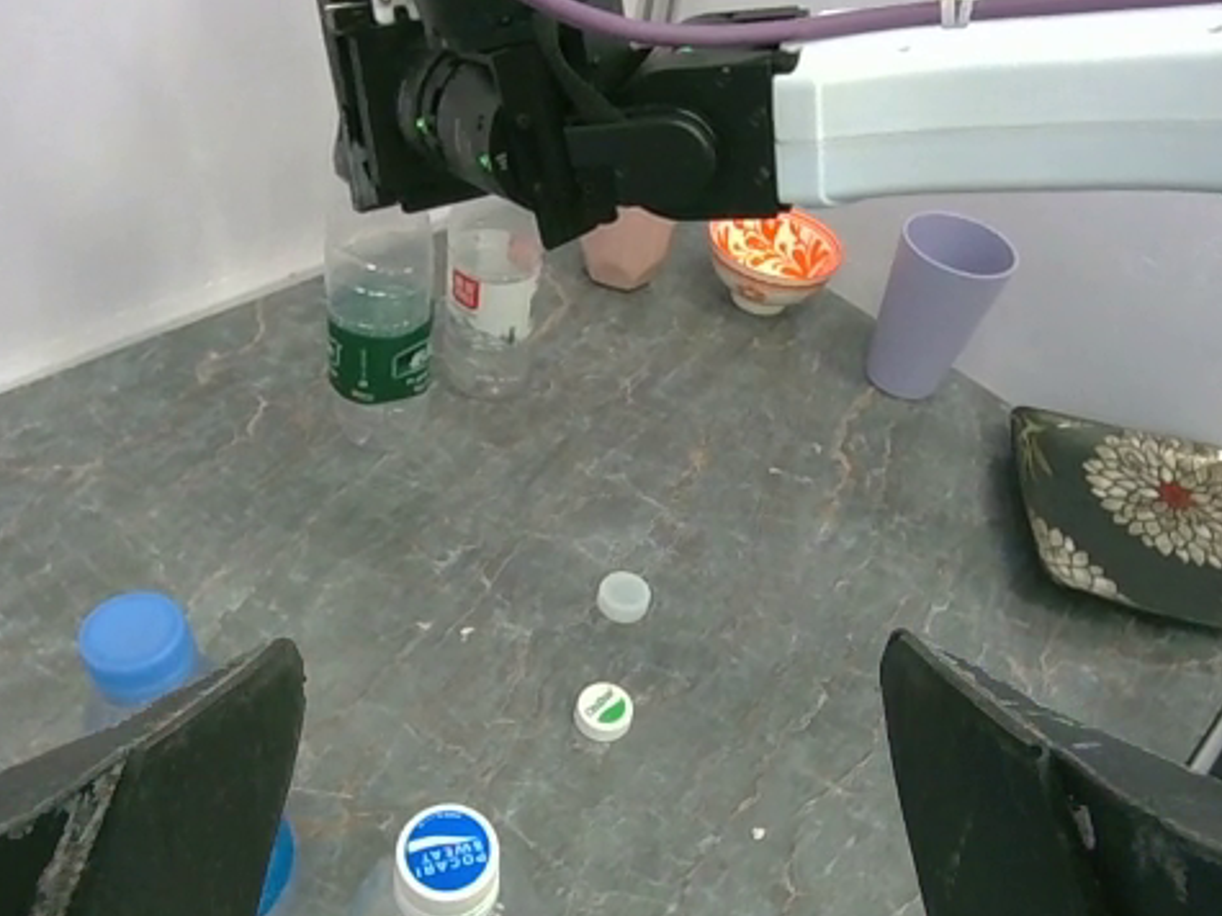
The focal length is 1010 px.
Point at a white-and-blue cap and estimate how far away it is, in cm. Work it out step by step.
Location: (446, 860)
Edges: (394, 870), (500, 870)
Apparent size = 500 − 394 = 106 px
Real size ≈ 3.0 cm
Distance from the camera = focal length × real size / apparent size = 1010 × 3.0 / 106 = 28.6 cm
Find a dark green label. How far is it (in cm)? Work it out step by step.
Location: (382, 366)
Edges: (330, 361), (428, 361)
Apparent size = 428 − 330 = 98 px
Real size ≈ 6.1 cm
Distance from the camera = focal length × real size / apparent size = 1010 × 6.1 / 98 = 62.9 cm
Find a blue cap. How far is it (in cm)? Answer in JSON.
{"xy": [142, 644], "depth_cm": 31.0}
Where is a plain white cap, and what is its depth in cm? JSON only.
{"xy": [623, 598], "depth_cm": 62.6}
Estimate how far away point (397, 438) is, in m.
0.70
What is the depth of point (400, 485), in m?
0.67
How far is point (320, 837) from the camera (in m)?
0.50
